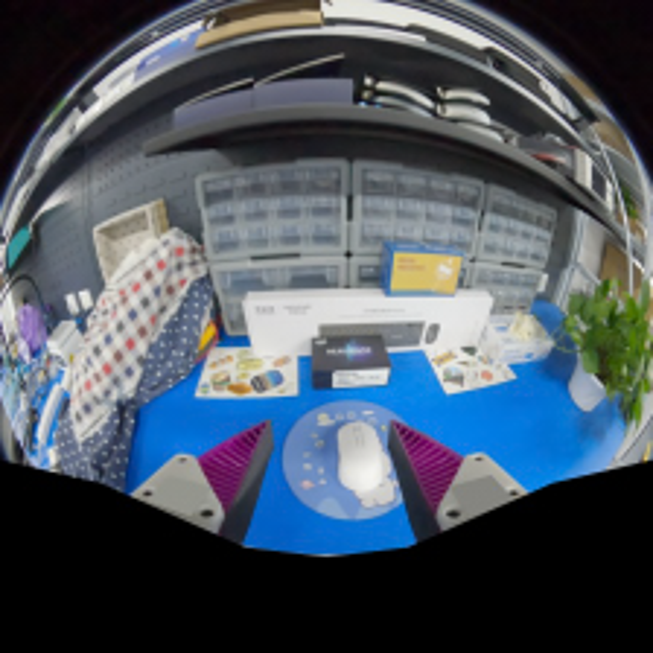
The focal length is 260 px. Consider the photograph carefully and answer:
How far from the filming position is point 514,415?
0.38 meters

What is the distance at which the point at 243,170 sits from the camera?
37.4 cm

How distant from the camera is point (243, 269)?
49.2 cm

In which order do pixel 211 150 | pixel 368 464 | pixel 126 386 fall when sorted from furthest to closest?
pixel 211 150 > pixel 126 386 > pixel 368 464

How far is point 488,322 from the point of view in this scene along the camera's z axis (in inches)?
20.62

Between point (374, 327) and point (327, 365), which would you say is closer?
point (327, 365)

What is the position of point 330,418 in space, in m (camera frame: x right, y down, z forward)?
(0.006, 0.156, 0.412)

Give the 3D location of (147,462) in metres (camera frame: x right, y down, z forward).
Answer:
(-0.318, 0.241, 0.311)

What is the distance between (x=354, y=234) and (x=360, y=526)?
484 millimetres

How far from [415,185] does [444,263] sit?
157mm

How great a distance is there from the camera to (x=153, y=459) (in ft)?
1.05

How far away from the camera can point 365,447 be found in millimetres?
364

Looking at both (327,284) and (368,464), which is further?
(327,284)

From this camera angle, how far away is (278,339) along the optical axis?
0.51 m

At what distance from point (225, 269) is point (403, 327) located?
0.39m

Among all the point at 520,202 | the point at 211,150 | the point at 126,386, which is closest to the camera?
the point at 126,386

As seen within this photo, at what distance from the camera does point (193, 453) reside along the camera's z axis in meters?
0.34

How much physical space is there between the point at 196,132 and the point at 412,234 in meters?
0.42

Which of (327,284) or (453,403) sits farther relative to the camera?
(327,284)

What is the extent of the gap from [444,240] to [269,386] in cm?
45.8

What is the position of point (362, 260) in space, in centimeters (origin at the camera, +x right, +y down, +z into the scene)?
(7.1, -12.8, 48.9)

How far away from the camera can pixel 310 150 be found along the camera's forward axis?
1.598 ft

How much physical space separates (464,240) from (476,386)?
0.31m
